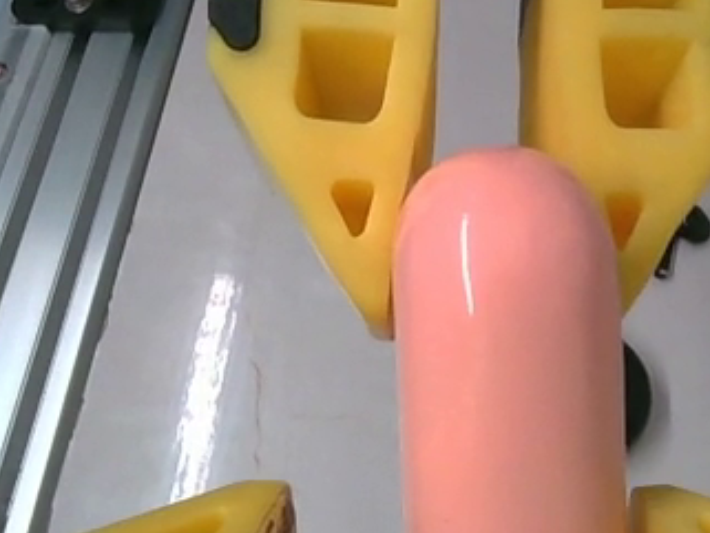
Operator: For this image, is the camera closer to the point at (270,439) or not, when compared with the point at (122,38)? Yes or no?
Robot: yes
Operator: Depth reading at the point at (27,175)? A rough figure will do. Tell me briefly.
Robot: 39 cm or so.
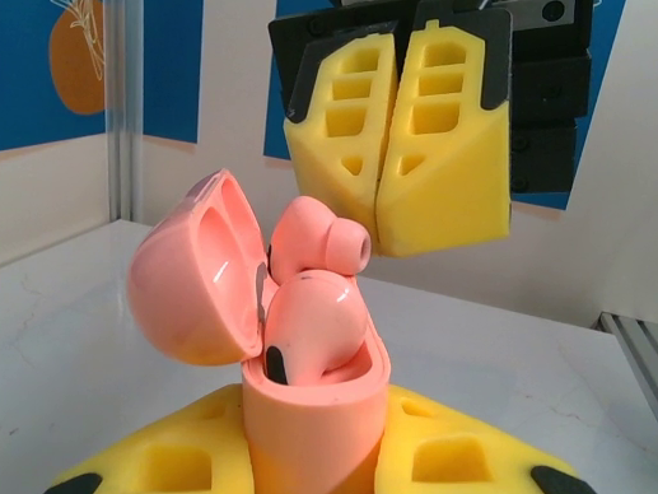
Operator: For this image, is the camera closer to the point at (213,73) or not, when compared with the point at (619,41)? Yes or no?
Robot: no
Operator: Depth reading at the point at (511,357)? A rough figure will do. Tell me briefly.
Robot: 54 cm or so.
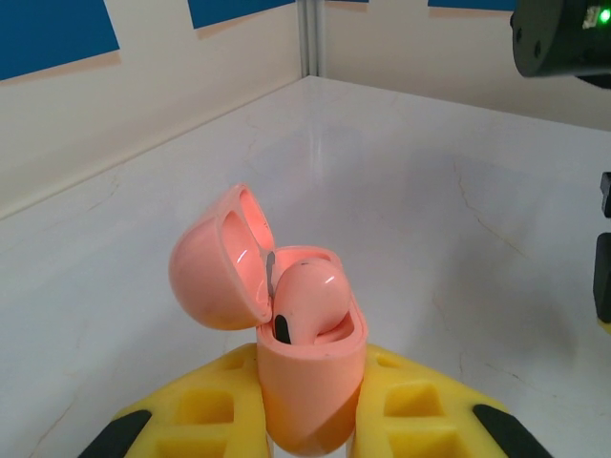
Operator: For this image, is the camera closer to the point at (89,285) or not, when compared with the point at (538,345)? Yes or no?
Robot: no
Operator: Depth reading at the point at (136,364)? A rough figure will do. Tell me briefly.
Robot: 27 cm or so.
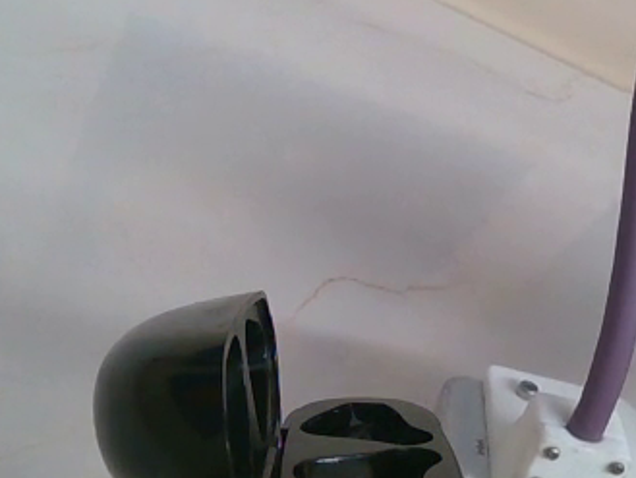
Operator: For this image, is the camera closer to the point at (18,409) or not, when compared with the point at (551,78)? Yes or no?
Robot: yes
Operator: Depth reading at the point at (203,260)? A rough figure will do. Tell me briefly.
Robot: 31 cm or so.
